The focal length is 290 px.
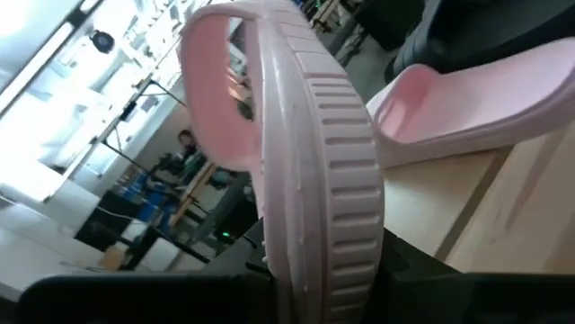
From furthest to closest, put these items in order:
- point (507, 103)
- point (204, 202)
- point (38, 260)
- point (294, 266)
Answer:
point (38, 260) > point (204, 202) > point (507, 103) > point (294, 266)

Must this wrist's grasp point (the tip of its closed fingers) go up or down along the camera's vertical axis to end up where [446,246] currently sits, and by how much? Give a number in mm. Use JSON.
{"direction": "down", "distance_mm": 43}

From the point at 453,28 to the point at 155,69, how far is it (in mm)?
4376

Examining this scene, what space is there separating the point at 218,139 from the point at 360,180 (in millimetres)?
125

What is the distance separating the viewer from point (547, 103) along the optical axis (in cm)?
18.4

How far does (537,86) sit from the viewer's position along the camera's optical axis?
0.637 ft

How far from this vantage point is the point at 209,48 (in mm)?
145

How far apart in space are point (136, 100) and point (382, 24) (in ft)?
10.393

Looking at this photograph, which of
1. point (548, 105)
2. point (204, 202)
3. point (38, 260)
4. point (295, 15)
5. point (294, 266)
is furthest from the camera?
point (38, 260)

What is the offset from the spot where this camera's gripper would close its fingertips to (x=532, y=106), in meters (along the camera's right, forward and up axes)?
(0.149, 0.079, 0.057)

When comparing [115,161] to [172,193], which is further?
[115,161]

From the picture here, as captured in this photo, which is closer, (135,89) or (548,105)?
(548,105)

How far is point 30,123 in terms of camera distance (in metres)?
3.454

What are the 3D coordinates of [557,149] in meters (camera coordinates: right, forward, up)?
(0.324, 0.348, 0.018)

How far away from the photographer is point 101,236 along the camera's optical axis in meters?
2.449

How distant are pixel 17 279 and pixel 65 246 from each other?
0.595m

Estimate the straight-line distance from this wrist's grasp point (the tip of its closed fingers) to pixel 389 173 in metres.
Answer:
0.245

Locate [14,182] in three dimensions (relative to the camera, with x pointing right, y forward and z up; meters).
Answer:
(-3.368, 3.534, -0.217)

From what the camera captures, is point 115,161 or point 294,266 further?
point 115,161

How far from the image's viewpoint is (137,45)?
395.3 cm

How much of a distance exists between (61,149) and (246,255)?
477.3 centimetres

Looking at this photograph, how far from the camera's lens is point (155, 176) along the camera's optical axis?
3.152 meters

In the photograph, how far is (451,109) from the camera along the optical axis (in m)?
0.257

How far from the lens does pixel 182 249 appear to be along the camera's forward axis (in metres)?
2.734

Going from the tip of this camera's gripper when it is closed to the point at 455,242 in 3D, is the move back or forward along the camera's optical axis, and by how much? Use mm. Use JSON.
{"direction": "forward", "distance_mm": 109}

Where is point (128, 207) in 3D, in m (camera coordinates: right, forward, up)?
(-1.443, 2.600, -0.385)

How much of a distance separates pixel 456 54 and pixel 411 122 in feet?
0.301
